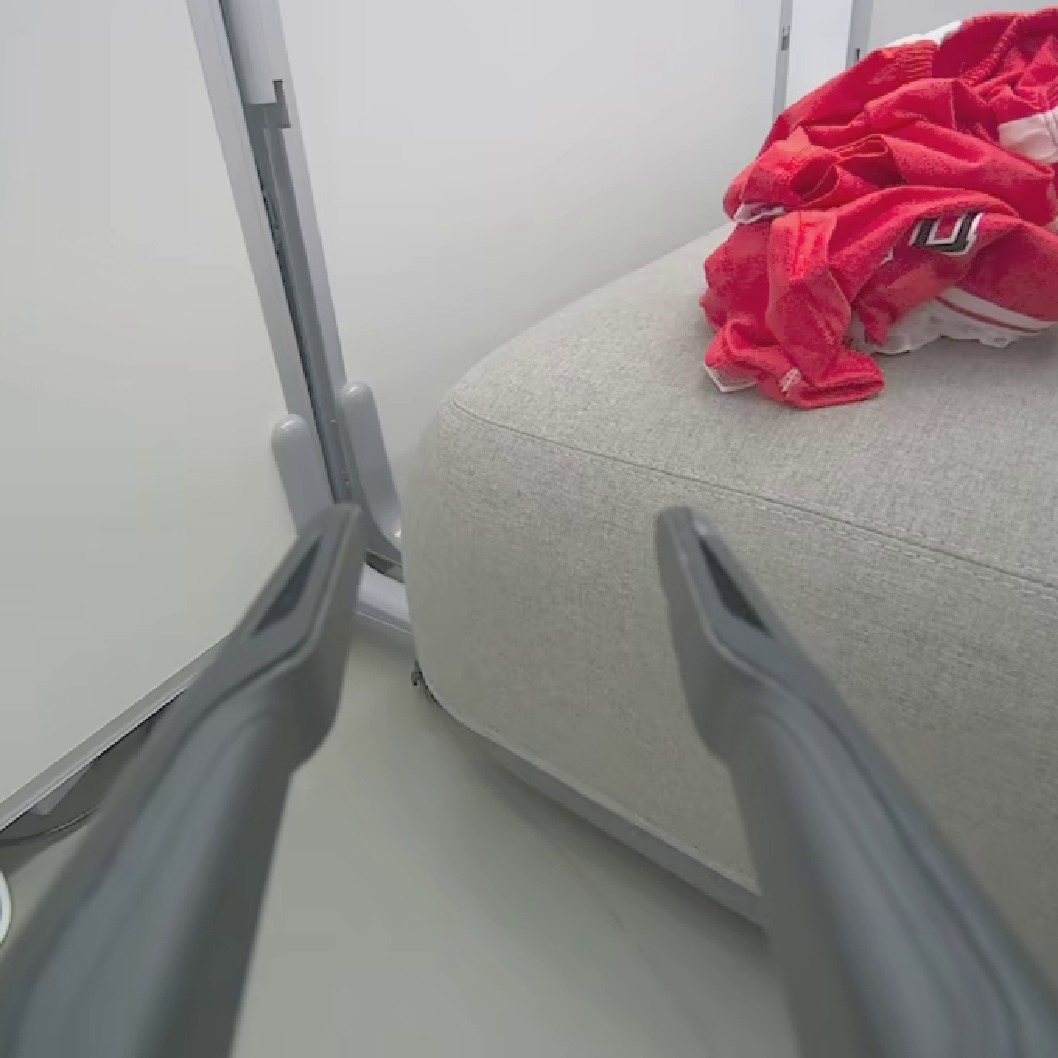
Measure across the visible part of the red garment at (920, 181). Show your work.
Physical size ≈ 15.4 cm
Endpoints: (877, 52), (973, 338)
Size in pixels = √((973 - 877)² + (338 - 52)²) = 302 px
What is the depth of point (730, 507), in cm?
33.9
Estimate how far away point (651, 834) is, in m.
0.452
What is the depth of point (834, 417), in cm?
34.6
